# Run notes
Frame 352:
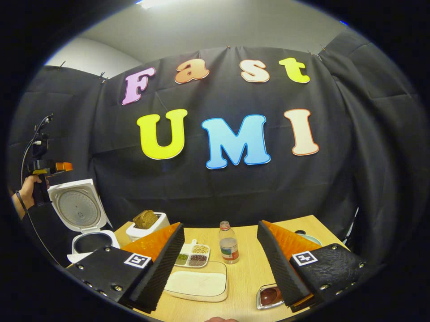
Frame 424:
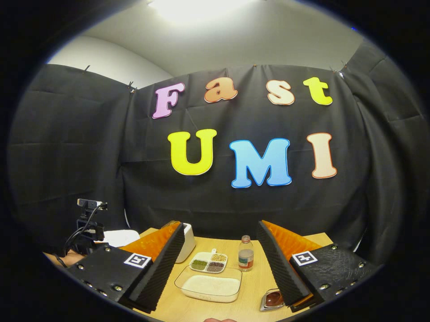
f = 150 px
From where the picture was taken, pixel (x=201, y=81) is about 0.947 metres away.
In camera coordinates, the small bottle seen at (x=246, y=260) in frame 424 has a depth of 0.395 metres.
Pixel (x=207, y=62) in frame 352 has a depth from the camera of 0.761 metres.
